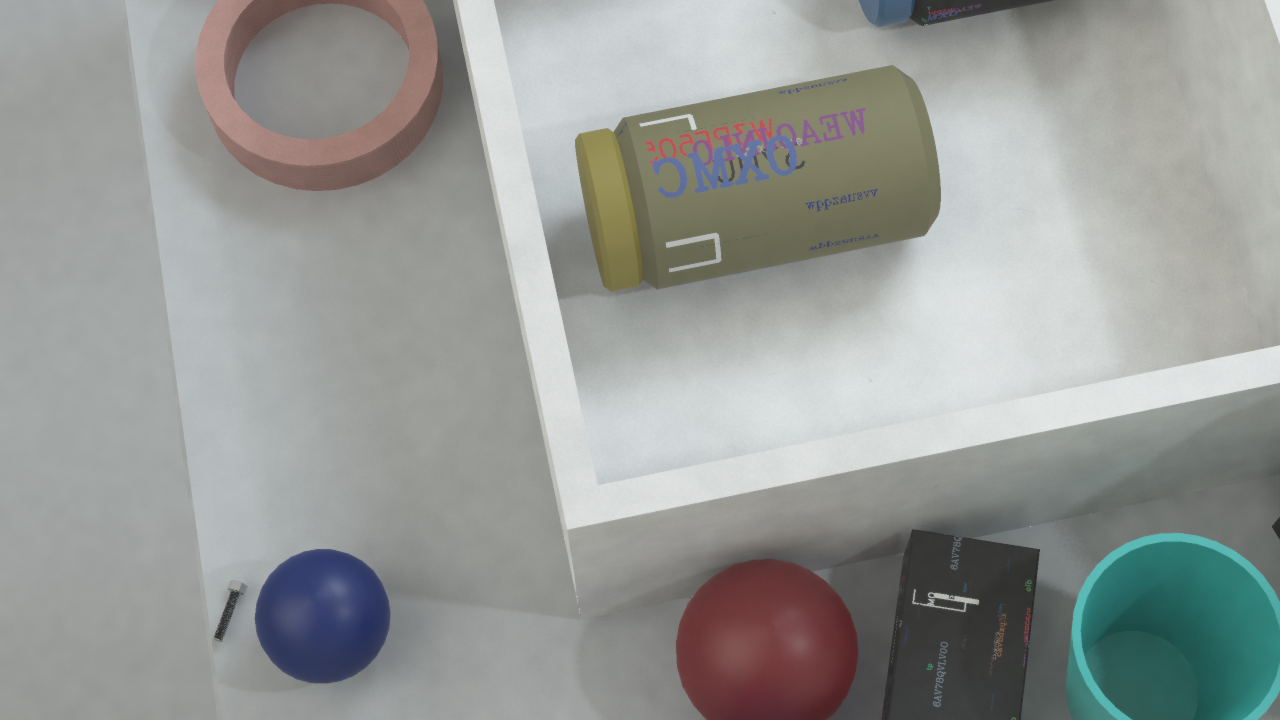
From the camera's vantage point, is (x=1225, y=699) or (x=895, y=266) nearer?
(x=1225, y=699)

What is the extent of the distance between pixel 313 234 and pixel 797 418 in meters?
0.212

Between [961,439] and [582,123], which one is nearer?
[961,439]

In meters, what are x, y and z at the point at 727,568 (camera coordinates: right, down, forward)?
(0.032, 0.076, 0.849)

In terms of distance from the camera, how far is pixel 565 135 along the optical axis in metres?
0.959

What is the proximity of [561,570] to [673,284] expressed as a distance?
0.119 metres

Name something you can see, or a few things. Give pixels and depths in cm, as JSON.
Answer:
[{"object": "ball", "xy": [766, 644], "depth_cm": 81.7}, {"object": "bolt", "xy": [229, 608], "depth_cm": 88.8}]

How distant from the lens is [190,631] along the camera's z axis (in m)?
1.531

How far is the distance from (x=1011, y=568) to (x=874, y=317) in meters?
0.127

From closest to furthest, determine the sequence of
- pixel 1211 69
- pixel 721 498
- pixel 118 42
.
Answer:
pixel 721 498, pixel 1211 69, pixel 118 42

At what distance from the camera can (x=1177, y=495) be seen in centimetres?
90.3

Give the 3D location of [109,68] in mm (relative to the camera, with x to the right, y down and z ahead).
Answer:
(-384, -211, 1681)

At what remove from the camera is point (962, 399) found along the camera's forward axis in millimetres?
916

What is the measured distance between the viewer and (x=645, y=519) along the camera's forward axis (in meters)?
0.785

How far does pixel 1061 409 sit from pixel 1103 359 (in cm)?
13.8

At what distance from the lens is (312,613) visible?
84.1cm

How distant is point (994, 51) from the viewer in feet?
3.183

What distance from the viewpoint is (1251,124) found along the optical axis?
0.885 m
